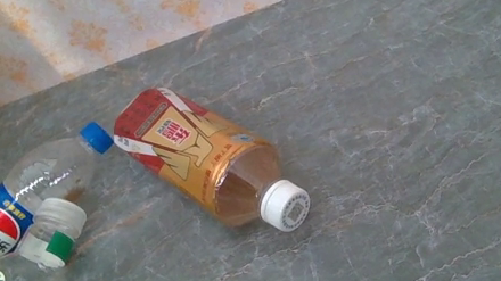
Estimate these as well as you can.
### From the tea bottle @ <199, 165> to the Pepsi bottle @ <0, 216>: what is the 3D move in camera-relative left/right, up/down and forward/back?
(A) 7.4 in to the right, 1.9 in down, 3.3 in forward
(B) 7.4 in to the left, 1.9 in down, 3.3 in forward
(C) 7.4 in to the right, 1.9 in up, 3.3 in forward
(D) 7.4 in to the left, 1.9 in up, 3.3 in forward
B

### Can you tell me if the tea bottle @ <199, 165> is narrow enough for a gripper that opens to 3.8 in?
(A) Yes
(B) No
A

